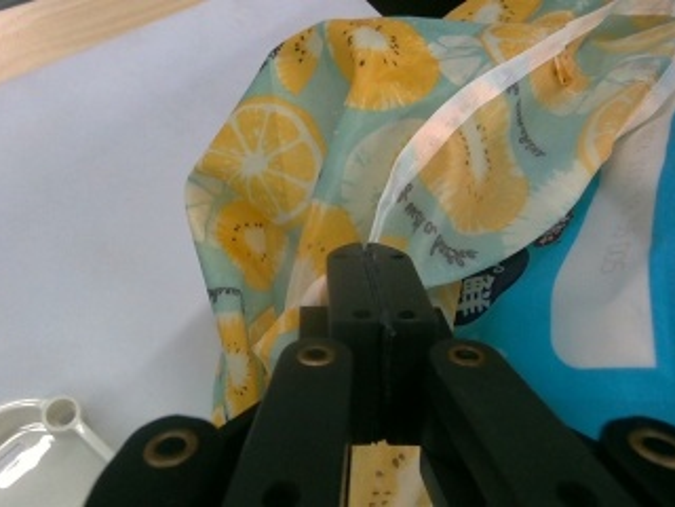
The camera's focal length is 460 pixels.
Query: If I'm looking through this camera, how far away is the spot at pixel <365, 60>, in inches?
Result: About 5.0 inches.
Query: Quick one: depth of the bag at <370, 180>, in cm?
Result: I'd say 12.6 centimetres.
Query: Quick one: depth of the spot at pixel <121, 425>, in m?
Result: About 0.249 metres from the camera.
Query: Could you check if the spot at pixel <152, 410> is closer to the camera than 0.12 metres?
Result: No.
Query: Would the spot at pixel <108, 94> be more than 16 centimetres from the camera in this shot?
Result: Yes.
